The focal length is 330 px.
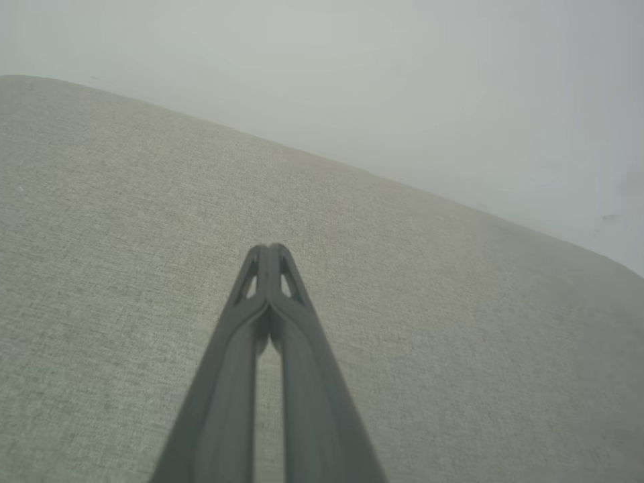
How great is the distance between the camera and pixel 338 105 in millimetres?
623

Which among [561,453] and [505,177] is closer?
[561,453]

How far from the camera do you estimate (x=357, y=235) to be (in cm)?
33.6

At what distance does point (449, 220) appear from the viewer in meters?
0.451

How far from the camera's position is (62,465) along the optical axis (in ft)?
0.436

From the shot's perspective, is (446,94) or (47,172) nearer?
(47,172)

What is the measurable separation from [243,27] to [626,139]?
76.0 cm

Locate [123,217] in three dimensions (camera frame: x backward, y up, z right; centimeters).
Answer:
(-23.6, 1.9, -15.3)

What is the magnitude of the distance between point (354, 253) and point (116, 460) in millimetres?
230

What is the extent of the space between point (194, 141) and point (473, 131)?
21.15 inches

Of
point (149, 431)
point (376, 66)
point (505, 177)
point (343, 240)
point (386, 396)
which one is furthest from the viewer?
point (505, 177)

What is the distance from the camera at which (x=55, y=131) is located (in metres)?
0.287

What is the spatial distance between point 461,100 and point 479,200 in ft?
0.753

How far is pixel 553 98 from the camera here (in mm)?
624

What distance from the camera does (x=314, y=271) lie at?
27.3 cm

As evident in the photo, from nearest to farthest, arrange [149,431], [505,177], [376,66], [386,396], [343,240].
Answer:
[149,431]
[386,396]
[343,240]
[376,66]
[505,177]

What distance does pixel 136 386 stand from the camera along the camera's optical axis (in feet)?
0.541

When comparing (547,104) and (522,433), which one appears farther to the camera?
(547,104)

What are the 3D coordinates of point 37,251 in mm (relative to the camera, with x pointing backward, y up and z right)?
(-190, -7, -184)

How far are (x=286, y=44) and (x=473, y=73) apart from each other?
13.16 inches

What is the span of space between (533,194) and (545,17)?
346 mm

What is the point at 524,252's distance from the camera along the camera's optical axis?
0.459m

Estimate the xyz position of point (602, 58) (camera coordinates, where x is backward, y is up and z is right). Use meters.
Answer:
(-0.582, 0.316, 0.482)
